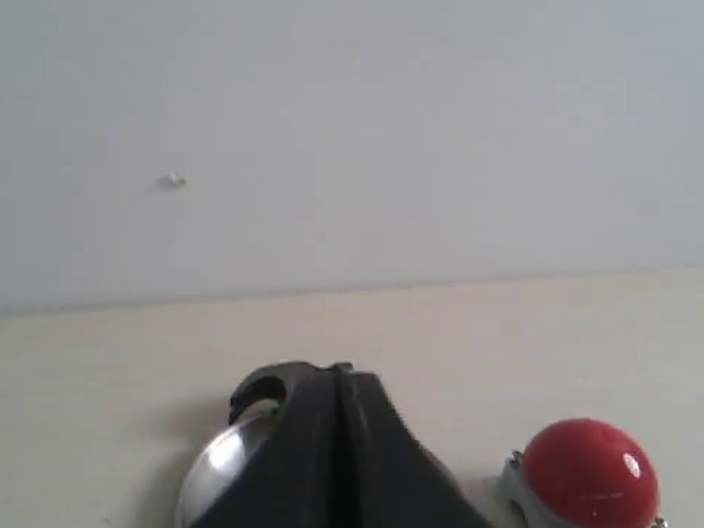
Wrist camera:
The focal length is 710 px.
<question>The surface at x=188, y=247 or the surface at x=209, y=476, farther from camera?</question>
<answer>the surface at x=188, y=247</answer>
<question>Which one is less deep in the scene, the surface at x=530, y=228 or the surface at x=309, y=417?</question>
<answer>the surface at x=309, y=417</answer>
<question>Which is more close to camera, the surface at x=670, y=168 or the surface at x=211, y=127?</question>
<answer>the surface at x=211, y=127</answer>
